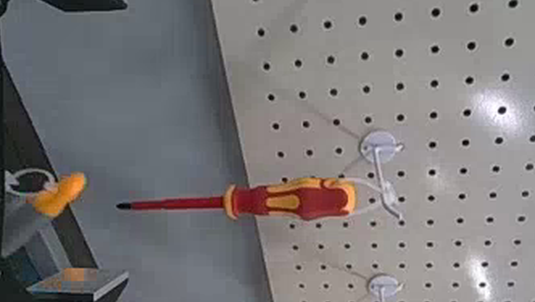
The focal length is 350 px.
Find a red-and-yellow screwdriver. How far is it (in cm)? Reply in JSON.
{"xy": [311, 199], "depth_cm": 25.6}
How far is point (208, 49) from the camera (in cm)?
34.2
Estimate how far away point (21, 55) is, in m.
0.372
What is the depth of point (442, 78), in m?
0.299
